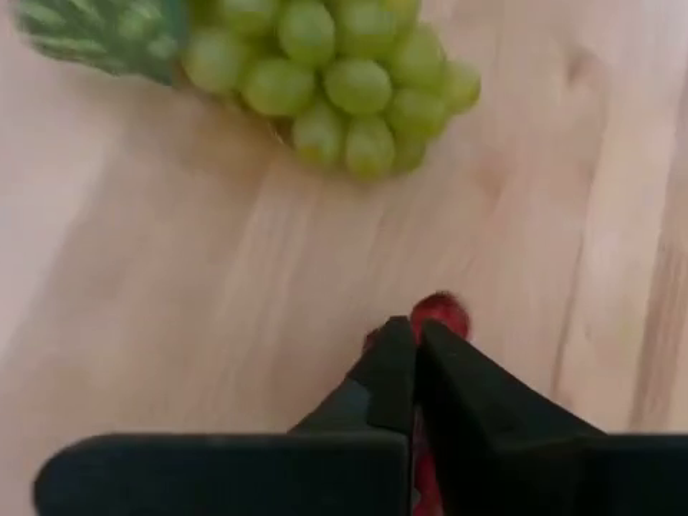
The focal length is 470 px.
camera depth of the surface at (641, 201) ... 222mm
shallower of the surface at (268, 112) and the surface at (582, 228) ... the surface at (268, 112)
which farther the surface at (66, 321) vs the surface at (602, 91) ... the surface at (602, 91)
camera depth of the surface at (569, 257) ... 203mm
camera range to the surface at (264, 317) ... 159mm
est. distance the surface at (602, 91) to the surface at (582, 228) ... 76mm
